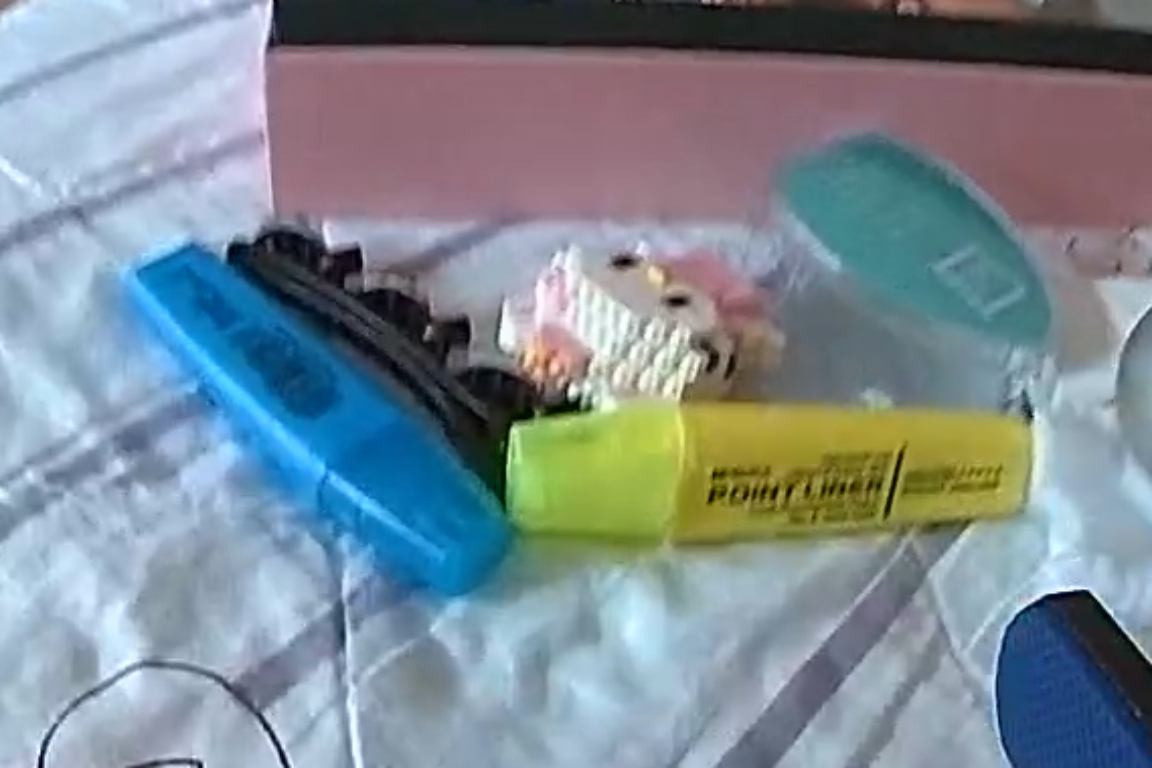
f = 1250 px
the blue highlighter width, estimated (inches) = 1.0
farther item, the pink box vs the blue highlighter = pink box
